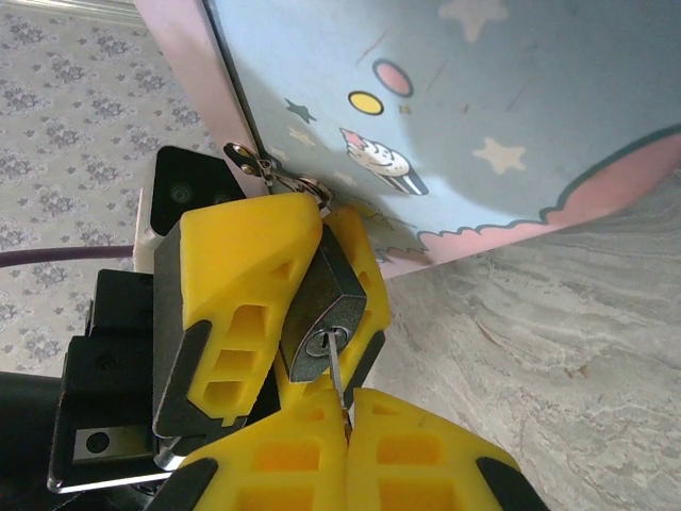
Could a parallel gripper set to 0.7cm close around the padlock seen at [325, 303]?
No.

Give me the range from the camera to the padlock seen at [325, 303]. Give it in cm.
9.7cm, roughly.

